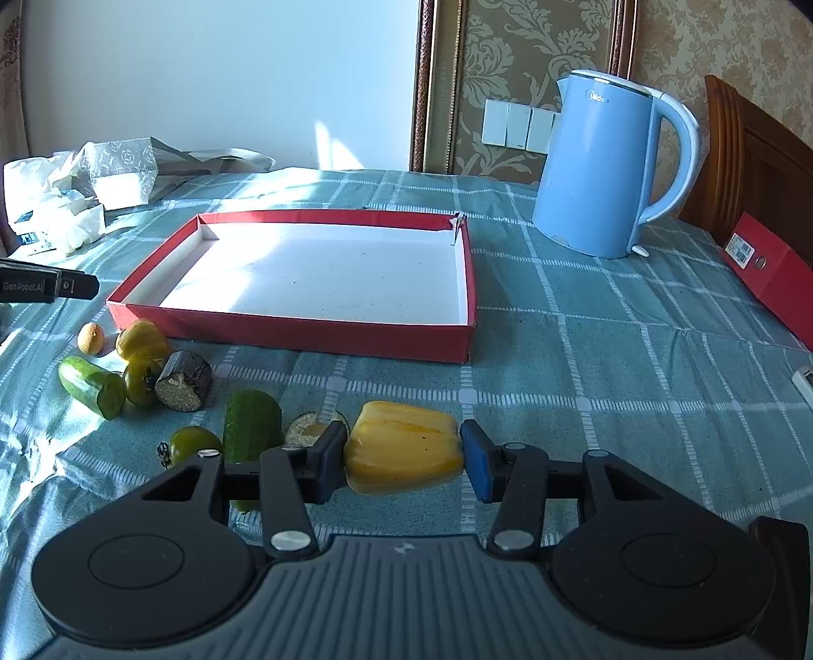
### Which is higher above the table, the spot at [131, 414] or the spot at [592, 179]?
the spot at [592, 179]

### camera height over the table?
around 19.7 centimeters

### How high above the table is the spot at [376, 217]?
around 2.9 centimeters

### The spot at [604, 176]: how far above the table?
around 10.1 centimeters

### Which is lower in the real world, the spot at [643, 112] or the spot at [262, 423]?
the spot at [262, 423]

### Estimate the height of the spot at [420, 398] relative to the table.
around 0.0 centimeters

